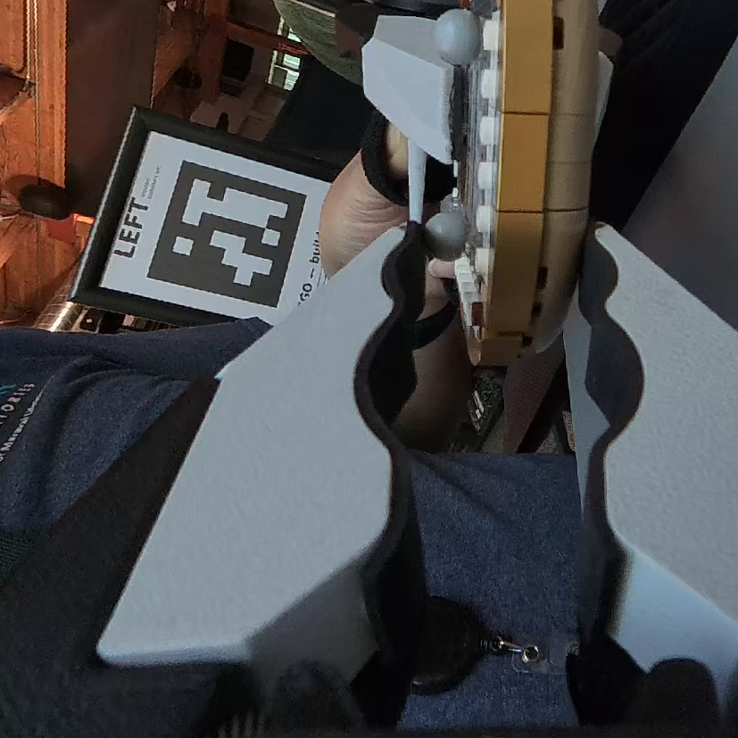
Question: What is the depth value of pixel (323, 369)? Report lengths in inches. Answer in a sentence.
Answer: Along the camera's viewing axis, pixel (323, 369) is 3.9 in out.

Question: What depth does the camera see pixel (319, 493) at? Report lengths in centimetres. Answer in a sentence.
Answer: Looking through the camera, pixel (319, 493) is about 8.2 cm away.

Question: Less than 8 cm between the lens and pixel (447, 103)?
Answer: Nope.

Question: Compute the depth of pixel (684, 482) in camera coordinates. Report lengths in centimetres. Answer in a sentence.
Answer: Pixel (684, 482) is at a depth of 7.5 cm.

